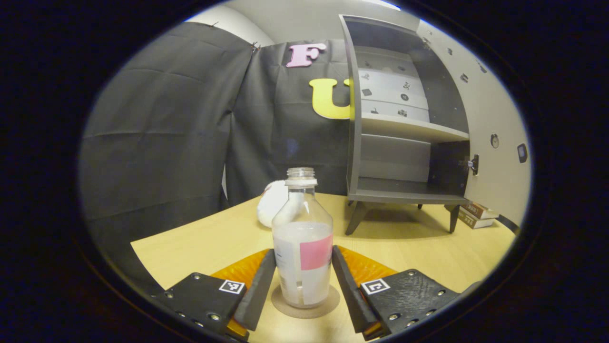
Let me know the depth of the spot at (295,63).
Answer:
The range from the camera to the spot at (295,63) is 0.835 metres.
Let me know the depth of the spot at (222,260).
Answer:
The range from the camera to the spot at (222,260) is 0.242 metres.
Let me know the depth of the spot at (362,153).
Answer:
The range from the camera to the spot at (362,153) is 0.576 metres.
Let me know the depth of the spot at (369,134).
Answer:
The range from the camera to the spot at (369,134) is 0.544 metres.
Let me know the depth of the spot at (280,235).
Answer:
The range from the camera to the spot at (280,235) is 0.115 metres.
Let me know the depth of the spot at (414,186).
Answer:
The range from the camera to the spot at (414,186) is 0.424 metres.
